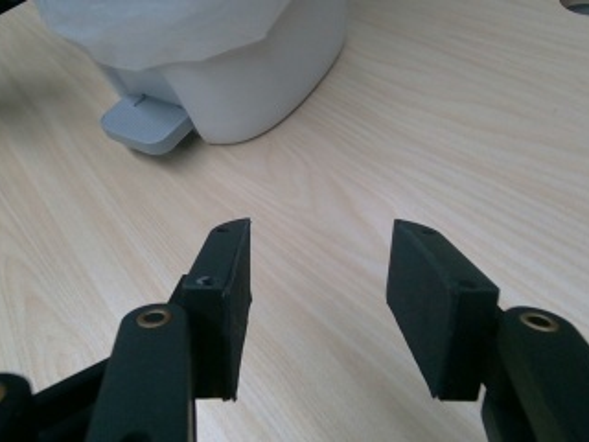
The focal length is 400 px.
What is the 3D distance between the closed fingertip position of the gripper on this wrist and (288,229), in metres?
0.127

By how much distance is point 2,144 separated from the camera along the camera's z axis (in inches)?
13.32

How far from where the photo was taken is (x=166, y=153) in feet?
0.969

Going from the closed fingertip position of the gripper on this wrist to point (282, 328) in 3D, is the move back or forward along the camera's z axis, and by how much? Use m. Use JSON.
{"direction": "forward", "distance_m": 0.093}

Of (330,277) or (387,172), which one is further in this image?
(387,172)

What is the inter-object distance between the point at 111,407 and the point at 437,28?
35.8 centimetres

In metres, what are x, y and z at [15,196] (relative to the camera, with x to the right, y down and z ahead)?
(-0.214, -0.019, 0.297)

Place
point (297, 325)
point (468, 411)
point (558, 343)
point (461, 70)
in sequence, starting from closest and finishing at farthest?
point (558, 343)
point (468, 411)
point (297, 325)
point (461, 70)

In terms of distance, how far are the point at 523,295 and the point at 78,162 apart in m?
0.312

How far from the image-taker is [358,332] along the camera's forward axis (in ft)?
0.652

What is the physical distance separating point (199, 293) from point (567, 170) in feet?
0.784

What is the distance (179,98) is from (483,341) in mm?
234

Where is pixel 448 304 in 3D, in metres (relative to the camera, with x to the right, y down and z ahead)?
(0.028, 0.015, 0.073)

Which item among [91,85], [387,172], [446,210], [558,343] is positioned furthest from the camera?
[91,85]

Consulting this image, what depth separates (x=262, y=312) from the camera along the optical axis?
0.212m

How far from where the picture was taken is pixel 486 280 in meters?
0.074

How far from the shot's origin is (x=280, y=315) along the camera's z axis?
0.210 meters

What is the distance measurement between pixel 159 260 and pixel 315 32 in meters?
0.182

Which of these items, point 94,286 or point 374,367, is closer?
point 374,367

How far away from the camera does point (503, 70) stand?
11.25 inches

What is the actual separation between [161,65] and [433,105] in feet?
0.590

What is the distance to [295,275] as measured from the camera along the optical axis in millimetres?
222

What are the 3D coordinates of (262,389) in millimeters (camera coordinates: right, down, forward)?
(-16, 81, 190)

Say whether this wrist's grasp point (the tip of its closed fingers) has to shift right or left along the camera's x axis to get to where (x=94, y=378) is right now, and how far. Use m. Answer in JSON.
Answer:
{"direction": "left", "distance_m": 0.038}

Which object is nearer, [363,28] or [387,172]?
[387,172]

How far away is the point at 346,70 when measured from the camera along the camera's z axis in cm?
31.5

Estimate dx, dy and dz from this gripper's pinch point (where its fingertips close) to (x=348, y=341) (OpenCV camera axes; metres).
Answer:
(0.021, 0.052, 0.084)
